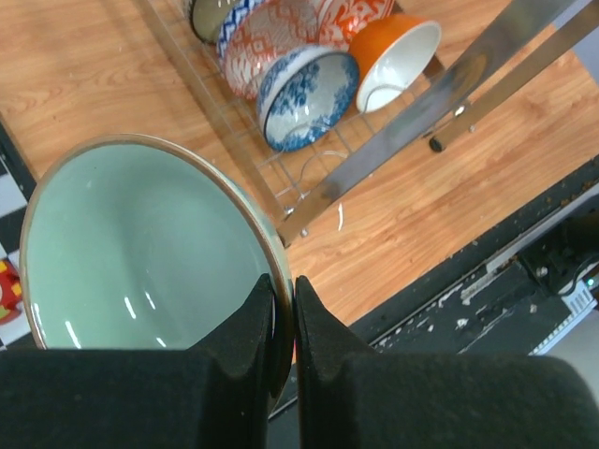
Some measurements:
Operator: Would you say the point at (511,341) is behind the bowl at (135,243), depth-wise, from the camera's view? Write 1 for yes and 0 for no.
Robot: 1
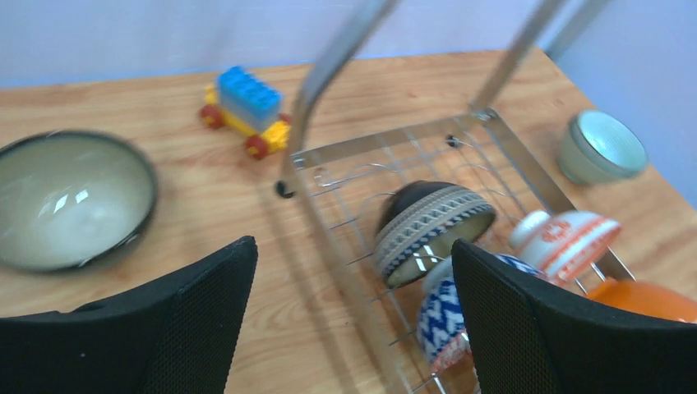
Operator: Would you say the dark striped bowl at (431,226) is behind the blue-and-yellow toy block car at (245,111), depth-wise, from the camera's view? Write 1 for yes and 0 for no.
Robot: 0
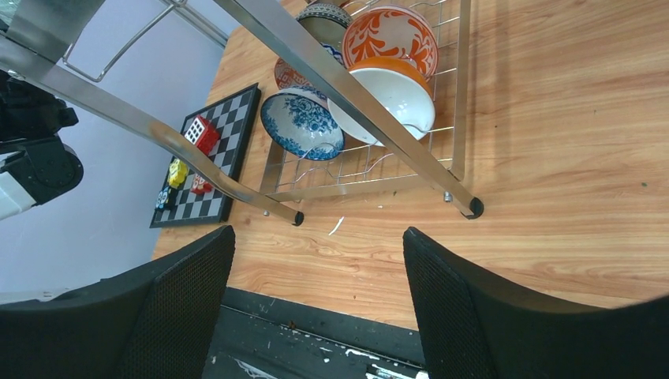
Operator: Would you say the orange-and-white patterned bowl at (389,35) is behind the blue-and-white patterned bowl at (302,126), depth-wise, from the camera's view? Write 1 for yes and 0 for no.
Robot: 0
